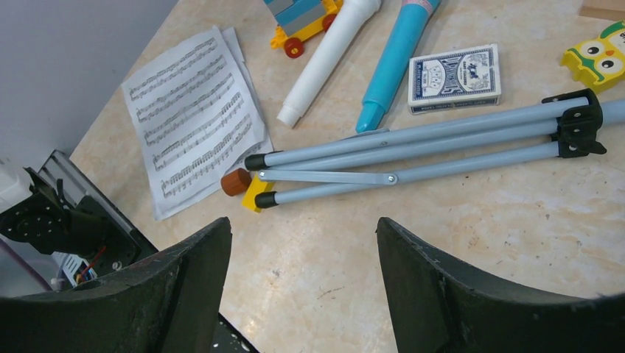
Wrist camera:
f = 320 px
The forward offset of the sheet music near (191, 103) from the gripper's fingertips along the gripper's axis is 352mm.
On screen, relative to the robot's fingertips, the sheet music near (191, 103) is higher.
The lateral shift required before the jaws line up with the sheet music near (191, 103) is 193mm left.
